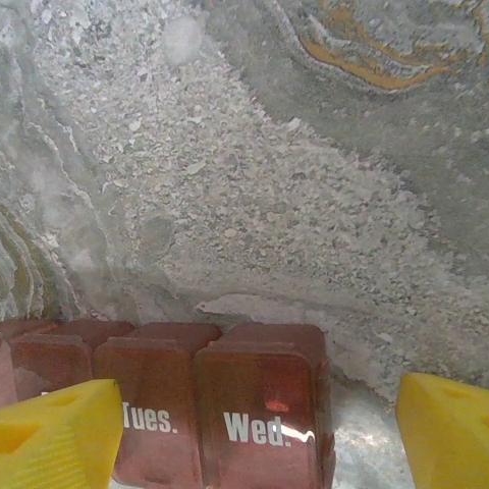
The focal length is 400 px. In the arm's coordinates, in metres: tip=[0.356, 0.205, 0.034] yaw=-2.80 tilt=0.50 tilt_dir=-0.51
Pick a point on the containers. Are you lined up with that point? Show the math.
Containers: at (259, 387)
Where the gripper would land: (259, 395)
Offset right in the image ≈ 0.002 m
Offset up in the image ≈ 0.006 m
Image right, in the arm's axes = (cos(yaw), sin(yaw)) = (cos(-2.80), sin(-2.80)) = (-0.942, -0.335)
Image up, in the arm's axes = (-sin(yaw), cos(yaw)) = (0.335, -0.942)
Move = offset right × image right + offset up × image up = 0.002 × (-0.942, -0.335) + 0.006 × (0.335, -0.942) = (0.000, -0.006) m
Target = tip + move = (0.356, 0.205) + (0.000, -0.006) = (0.356, 0.199) m
Distance to move = √(0.000² + (-0.006)²) = 0.006 m
Lined up (within 0.02 m)? 0.006 < 0.02, so yes
